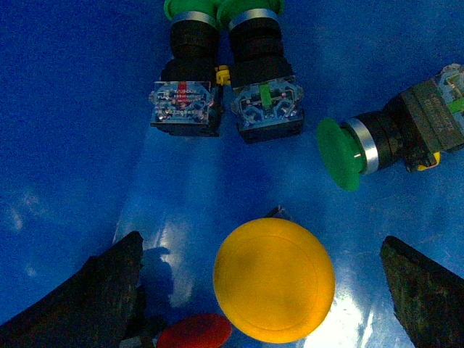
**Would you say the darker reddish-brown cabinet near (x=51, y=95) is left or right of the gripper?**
No darker reddish-brown cabinet in view.

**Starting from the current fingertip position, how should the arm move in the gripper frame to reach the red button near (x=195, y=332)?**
Left by 0.03 m / down by 0.07 m / forward by 0.01 m.

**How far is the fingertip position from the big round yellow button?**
0.02 m.

